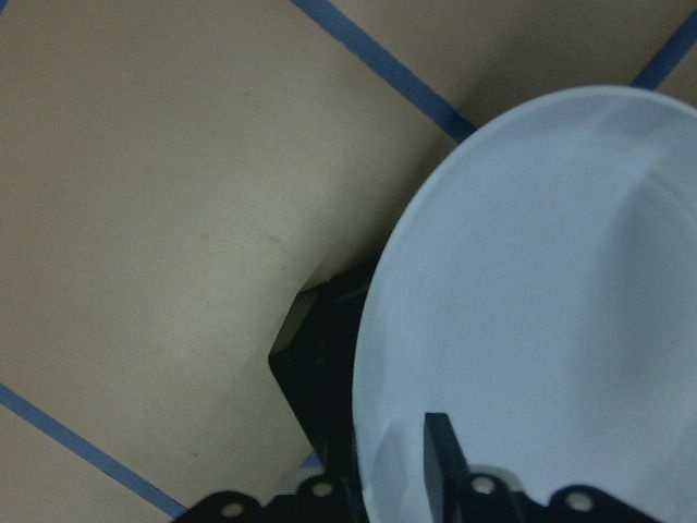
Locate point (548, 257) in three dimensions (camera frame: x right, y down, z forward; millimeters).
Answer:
(74, -2, 190)

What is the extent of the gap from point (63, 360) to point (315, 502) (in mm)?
184

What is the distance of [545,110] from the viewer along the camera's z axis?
0.156m

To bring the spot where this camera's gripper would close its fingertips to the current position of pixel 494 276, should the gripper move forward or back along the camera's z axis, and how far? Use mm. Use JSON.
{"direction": "forward", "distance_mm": 26}

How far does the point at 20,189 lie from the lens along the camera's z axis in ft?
0.729

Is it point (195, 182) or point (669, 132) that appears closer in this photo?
point (669, 132)

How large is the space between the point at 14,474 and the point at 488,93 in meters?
0.291

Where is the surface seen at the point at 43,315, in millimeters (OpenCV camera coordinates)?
(-144, 24, 235)

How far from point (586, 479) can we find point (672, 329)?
2.74 inches

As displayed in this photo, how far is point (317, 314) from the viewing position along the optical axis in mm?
189

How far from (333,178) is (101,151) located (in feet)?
0.331

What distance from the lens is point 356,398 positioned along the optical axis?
0.160 m

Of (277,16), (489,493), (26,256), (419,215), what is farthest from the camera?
(26,256)

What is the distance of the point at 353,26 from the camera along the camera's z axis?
0.207 m

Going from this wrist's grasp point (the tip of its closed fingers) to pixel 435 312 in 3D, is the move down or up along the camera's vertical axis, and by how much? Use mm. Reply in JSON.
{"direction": "up", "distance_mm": 40}

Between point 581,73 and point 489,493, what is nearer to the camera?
point 489,493

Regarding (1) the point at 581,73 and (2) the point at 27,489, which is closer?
(1) the point at 581,73

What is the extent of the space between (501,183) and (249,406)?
157 mm

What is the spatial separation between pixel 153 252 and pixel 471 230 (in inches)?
5.55

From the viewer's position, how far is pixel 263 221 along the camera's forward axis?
224mm

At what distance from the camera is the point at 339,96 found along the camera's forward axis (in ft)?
0.696

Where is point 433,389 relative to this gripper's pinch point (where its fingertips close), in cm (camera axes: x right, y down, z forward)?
(1.8, -1.2, 2.3)

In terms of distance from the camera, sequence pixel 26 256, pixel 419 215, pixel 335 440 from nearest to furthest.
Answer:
pixel 335 440
pixel 419 215
pixel 26 256

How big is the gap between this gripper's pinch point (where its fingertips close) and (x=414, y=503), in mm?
29

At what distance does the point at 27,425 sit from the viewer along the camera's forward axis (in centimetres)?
24.7

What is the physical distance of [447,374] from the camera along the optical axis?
18.6cm

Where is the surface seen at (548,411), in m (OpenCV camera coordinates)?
(0.078, 0.059, 0.201)
